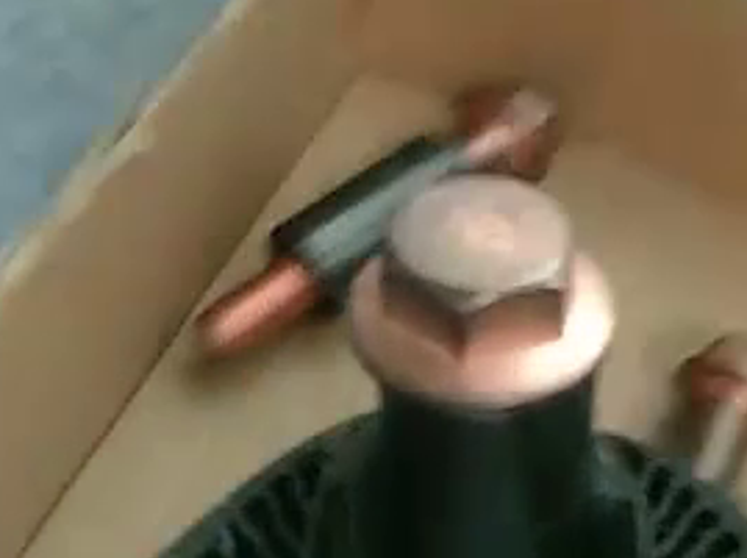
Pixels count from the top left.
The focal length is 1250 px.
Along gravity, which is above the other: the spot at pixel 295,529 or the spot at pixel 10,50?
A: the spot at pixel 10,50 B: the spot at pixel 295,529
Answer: B: the spot at pixel 295,529
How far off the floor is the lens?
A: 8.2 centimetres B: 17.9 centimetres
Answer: B: 17.9 centimetres
